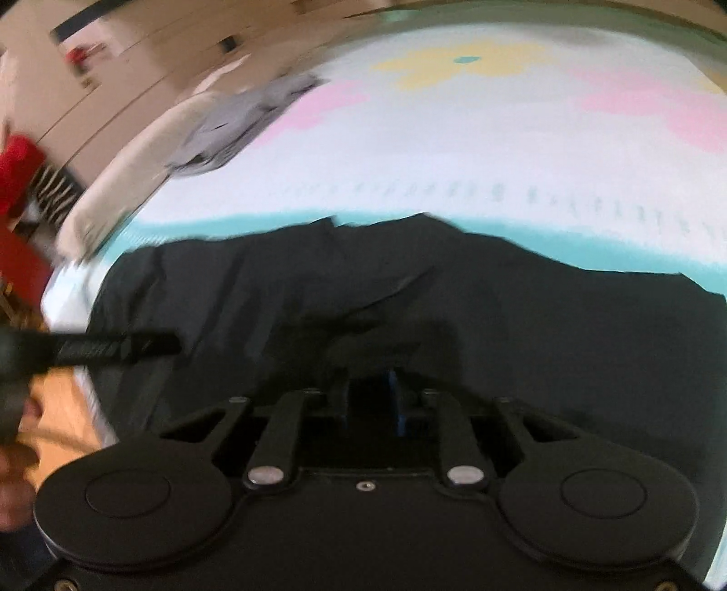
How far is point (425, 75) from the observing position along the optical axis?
1.374 ft

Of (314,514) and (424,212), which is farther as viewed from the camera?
(424,212)

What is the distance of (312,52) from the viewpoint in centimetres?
73.4

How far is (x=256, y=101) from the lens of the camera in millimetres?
498

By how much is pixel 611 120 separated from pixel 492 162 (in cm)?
15.9

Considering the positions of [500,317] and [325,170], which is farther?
[325,170]

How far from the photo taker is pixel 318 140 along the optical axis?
38.2 cm

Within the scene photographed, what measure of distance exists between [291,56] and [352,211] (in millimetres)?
733

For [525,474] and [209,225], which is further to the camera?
[209,225]

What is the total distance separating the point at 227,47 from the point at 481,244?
1.147 m

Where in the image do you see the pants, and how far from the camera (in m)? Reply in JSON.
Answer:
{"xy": [500, 328], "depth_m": 0.150}

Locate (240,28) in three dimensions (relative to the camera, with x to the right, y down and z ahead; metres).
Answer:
(-0.436, -0.930, 0.813)

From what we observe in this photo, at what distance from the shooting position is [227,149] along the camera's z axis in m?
0.464

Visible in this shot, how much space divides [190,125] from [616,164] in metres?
0.722

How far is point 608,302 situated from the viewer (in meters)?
0.136

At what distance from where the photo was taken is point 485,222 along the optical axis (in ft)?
0.713

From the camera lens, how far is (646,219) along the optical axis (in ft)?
0.561

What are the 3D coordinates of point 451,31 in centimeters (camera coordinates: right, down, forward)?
(18.5, -60.0, 56.1)
